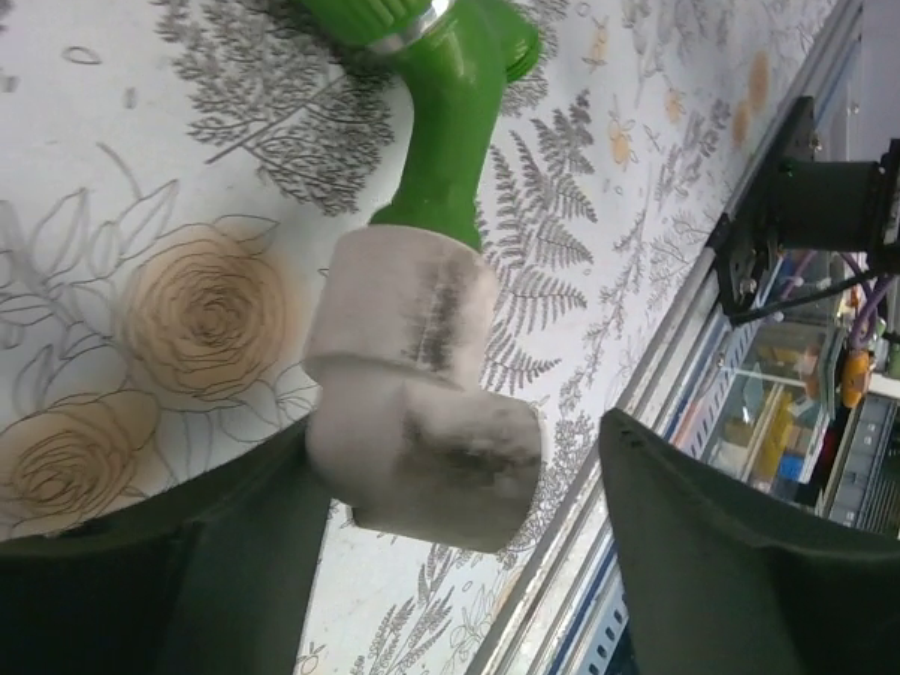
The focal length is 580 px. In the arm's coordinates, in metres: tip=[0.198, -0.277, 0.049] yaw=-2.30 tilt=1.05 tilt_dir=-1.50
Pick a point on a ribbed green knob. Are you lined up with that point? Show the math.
Ribbed green knob: pixel (361, 9)
Spot straight below the gripper: (372, 391)
Error right in the image ≈ -0.023 m
Error up in the image ≈ 0.092 m
Image right, in the arm's axes = (cos(yaw), sin(yaw)) = (cos(-2.30), sin(-2.30)) = (-0.666, -0.746)
Image up, in the arm's axes = (-sin(yaw), cos(yaw)) = (0.746, -0.666)
Move = error right · image right + error up · image up = -0.023 · (-0.666, -0.746) + 0.092 · (0.746, -0.666) = (0.084, -0.044) m
New position = tip + move = (0.198, -0.277) + (0.084, -0.044) = (0.282, -0.321) m
Length of the move = √(0.084² + (-0.044)²) = 0.095 m
Lined up (within 0.02 m)? 0.095 ≥ 0.02, so no
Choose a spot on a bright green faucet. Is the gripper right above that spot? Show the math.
Bright green faucet: pixel (450, 38)
Spot straight below the gripper: (372, 391)
Error right in the image ≈ -0.006 m, after correcting for the viewing angle (in raw pixels, the point is right of the landing spot)
Error up in the image ≈ 0.089 m
Image right, in the arm's axes = (cos(yaw), sin(yaw)) = (cos(-2.30), sin(-2.30)) = (-0.666, -0.746)
Image up, in the arm's axes = (-sin(yaw), cos(yaw)) = (0.746, -0.666)
Move = error right · image right + error up · image up = -0.006 · (-0.666, -0.746) + 0.089 · (0.746, -0.666) = (0.070, -0.055) m
New position = tip + move = (0.198, -0.277) + (0.070, -0.055) = (0.268, -0.332) m
Length of the move = √(0.070² + (-0.055)²) = 0.089 m
Lined up (within 0.02 m)? 0.089 ≥ 0.02, so no
